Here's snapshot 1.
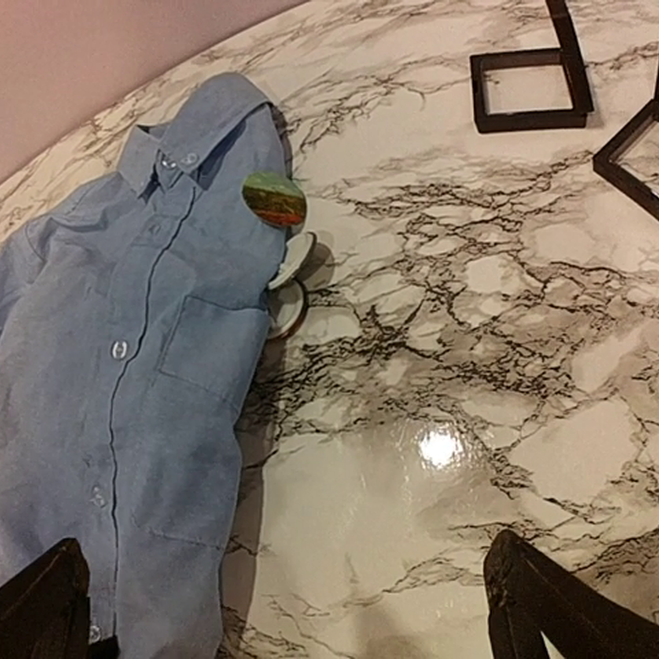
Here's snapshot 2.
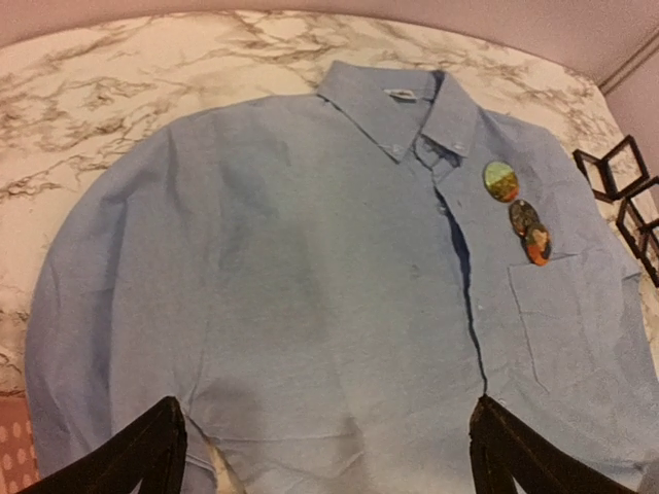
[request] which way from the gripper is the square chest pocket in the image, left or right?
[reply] right
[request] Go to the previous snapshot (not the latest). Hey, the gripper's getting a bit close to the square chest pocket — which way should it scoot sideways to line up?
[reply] left
